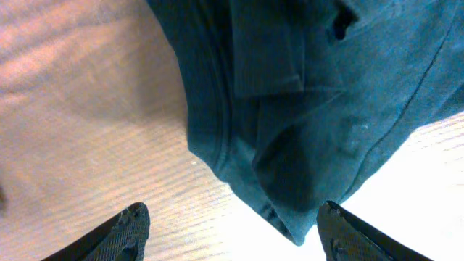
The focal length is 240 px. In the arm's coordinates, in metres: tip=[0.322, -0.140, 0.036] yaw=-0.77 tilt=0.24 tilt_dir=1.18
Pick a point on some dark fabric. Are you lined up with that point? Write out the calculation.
Dark fabric: pixel (317, 76)
Spot straight below the gripper: (238, 170)
Gap right in the image ~ 0.040 m
Gap up in the image ~ 0.054 m
Image right, in the arm's axes = (cos(yaw), sin(yaw)) = (cos(-0.77), sin(-0.77)) = (0.718, -0.696)
Image up, in the arm's axes = (-sin(yaw), cos(yaw)) = (0.696, 0.718)
Move = gap right * image right + gap up * image up = 0.040 * (0.718, -0.696) + 0.054 * (0.696, 0.718) = (0.066, 0.011) m
Target = tip + move = (0.322, -0.140) + (0.066, 0.011) = (0.388, -0.129) m
Distance to move = sqrt(0.066**2 + 0.011**2) = 0.067 m
Lined up (within 0.02 m)? 0.067 >= 0.02, so no
